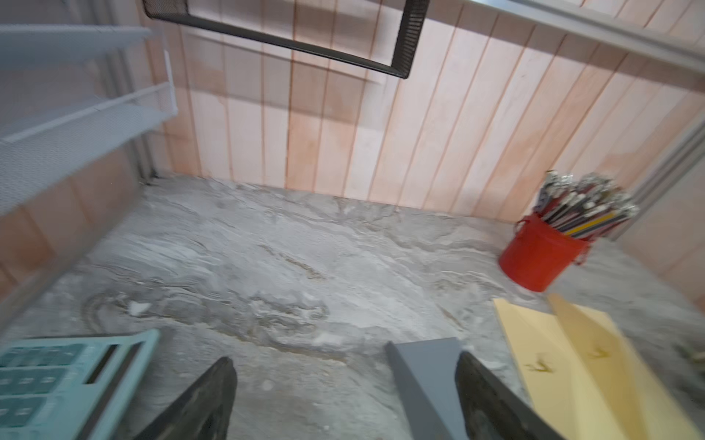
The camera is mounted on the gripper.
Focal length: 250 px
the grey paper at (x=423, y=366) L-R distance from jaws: right: 0.087 meters
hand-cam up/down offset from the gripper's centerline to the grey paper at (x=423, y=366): down: 0.174 meters
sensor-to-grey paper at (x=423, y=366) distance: 0.281 meters
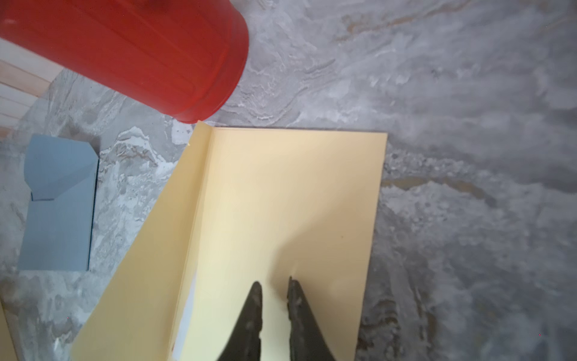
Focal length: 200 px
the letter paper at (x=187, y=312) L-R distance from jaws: left: 0.058 meters
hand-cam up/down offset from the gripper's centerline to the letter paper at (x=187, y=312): down: 0.042 meters
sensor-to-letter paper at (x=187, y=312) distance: 0.130 meters
